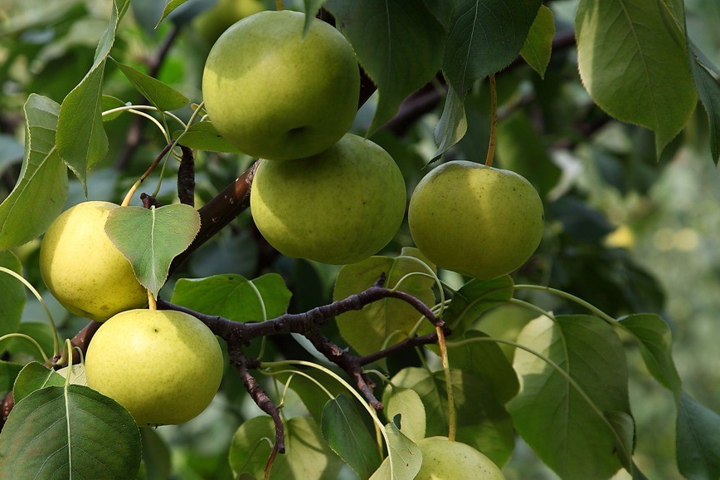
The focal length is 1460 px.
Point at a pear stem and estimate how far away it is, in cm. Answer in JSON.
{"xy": [448, 383], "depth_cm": 64.8}
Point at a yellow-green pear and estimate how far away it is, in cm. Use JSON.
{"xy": [330, 203], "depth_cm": 59.9}
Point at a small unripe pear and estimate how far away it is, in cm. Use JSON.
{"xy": [155, 365], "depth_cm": 58.7}
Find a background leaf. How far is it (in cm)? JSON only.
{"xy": [31, 183], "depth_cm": 63.2}
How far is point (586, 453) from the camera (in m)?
0.725
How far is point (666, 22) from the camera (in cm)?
61.8
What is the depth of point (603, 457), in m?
0.722
